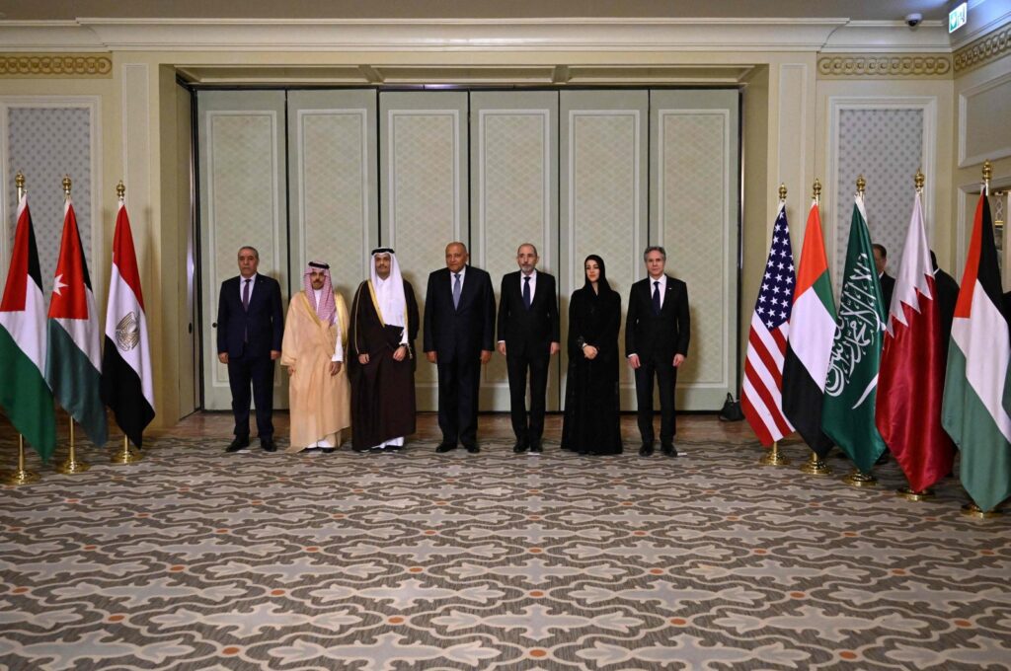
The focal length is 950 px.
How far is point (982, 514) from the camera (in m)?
5.461
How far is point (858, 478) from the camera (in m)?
6.281
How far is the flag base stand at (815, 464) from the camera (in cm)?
667.6
